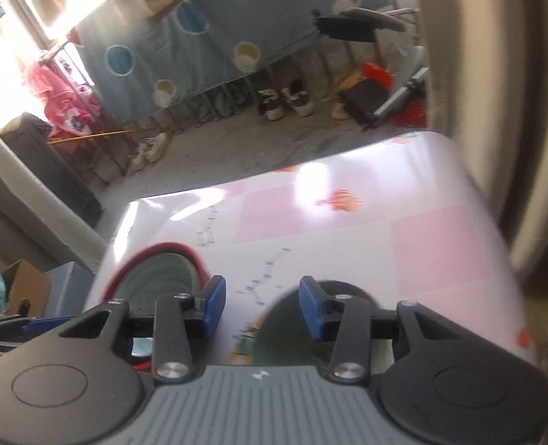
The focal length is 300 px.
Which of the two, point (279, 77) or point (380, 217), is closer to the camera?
point (380, 217)

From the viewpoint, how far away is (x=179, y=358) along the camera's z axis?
61 mm

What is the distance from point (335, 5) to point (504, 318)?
141.2 cm

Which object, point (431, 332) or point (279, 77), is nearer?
point (431, 332)

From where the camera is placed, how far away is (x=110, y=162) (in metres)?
2.103

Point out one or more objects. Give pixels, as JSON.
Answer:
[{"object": "bag", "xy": [0, 289]}, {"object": "small green bowl", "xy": [281, 329]}, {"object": "nested bowls", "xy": [160, 273]}]

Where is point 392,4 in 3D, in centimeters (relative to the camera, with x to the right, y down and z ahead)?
(59.2, -106.7, 109.9)

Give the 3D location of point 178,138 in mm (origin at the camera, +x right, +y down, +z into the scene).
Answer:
(-666, -593, 1972)

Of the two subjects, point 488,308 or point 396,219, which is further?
point 396,219

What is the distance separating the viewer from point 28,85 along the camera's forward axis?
1.604m

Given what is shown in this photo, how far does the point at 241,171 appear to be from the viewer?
55.18 inches

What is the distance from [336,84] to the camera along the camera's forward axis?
1.491 metres

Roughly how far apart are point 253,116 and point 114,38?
41.84 inches

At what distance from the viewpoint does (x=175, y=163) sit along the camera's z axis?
173.2cm

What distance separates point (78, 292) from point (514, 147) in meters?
1.054

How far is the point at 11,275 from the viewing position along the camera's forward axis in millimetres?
697

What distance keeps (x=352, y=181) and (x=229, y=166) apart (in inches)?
44.49

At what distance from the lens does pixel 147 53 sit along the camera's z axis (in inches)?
59.07
